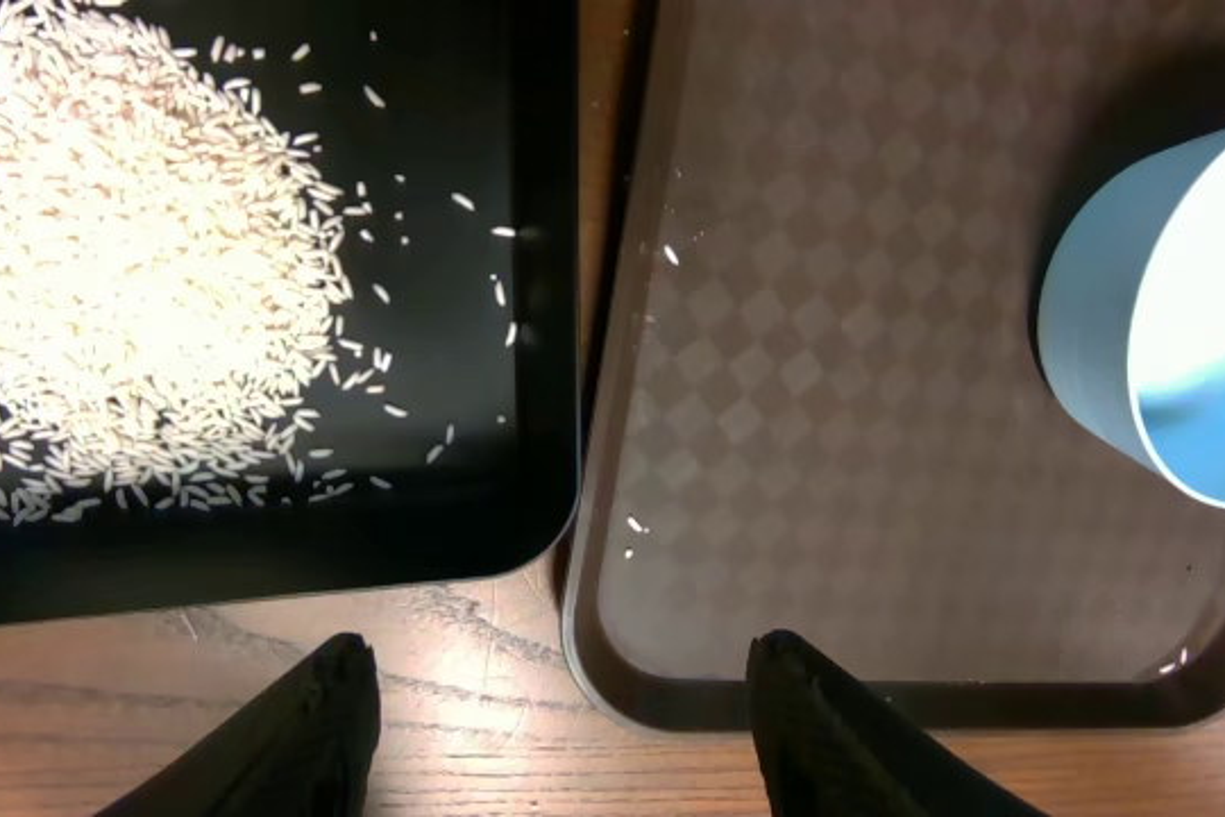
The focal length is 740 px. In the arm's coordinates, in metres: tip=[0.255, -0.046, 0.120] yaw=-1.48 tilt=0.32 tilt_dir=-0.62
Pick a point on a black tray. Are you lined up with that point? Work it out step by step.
Black tray: at (468, 60)
Where the gripper would land: (459, 432)
Gap right in the picture ≈ 0.004 m
Gap up in the picture ≈ 0.103 m
Picture right, in the arm's axes = (cos(yaw), sin(yaw)) = (cos(-1.48), sin(-1.48)) = (0.091, -0.996)
Picture up, in the arm's axes = (-sin(yaw), cos(yaw)) = (0.996, 0.091)
Move = gap right * picture right + gap up * picture up = 0.004 * (0.091, -0.996) + 0.103 * (0.996, 0.091) = (0.103, 0.005) m
Goal = tip + move = (0.255, -0.046) + (0.103, 0.005) = (0.358, -0.041) m
Distance to move = sqrt(0.103^2 + 0.005^2) = 0.103 m
Lined up (within 0.02 m)? 0.103 >= 0.02, so no
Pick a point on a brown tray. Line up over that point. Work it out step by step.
Brown tray: at (856, 491)
Where the gripper would land: (459, 432)
Gap right in the picture ≈ 0.135 m
Gap up in the picture ≈ -0.025 m
Picture right, in the arm's axes = (cos(yaw), sin(yaw)) = (cos(-1.48), sin(-1.48)) = (0.091, -0.996)
Picture up, in the arm's axes = (-sin(yaw), cos(yaw)) = (0.996, 0.091)
Move = gap right * picture right + gap up * picture up = 0.135 * (0.091, -0.996) + (-0.025) * (0.996, 0.091) = (-0.013, -0.137) m
Goal = tip + move = (0.255, -0.046) + (-0.013, -0.137) = (0.242, -0.183) m
Distance to move = sqrt((-0.013)^2 + (-0.137)^2) = 0.138 m
Lined up already (within 0.02 m)? 0.138 >= 0.02, so no
